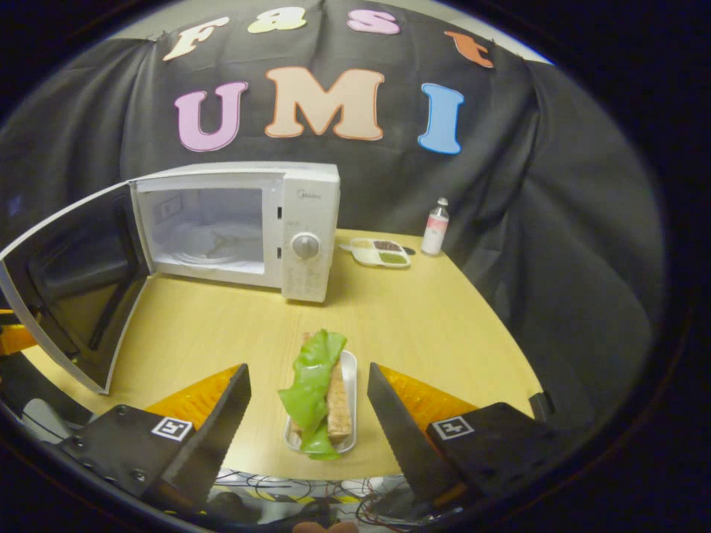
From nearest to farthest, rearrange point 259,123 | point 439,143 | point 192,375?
point 192,375, point 259,123, point 439,143

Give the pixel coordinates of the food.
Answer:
(321, 392)

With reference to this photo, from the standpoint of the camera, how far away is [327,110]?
579 mm

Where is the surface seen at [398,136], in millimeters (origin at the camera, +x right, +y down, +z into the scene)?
(160, -470, 649)

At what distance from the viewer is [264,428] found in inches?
8.19

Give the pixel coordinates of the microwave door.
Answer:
[63,285]

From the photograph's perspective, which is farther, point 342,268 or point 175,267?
point 342,268

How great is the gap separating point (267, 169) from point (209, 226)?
0.27 m

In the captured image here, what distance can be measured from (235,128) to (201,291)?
61.4 cm

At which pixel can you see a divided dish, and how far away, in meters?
(381, 251), 0.672 meters

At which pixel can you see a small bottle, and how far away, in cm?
(436, 226), 67.3 cm

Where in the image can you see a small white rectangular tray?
(349, 414)

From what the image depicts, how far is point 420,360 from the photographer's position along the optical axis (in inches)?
13.96

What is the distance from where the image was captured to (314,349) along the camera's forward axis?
180 millimetres

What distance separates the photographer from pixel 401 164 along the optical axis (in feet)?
2.32

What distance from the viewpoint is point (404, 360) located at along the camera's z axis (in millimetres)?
350

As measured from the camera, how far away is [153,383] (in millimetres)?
202

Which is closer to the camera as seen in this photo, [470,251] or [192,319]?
[192,319]

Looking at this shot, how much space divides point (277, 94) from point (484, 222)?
0.92 meters

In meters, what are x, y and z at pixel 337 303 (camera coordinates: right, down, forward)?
(-0.034, 0.083, 0.459)

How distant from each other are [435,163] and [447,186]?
10.3cm

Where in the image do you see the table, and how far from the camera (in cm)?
[429, 319], 45.2 cm

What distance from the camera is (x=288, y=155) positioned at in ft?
2.16
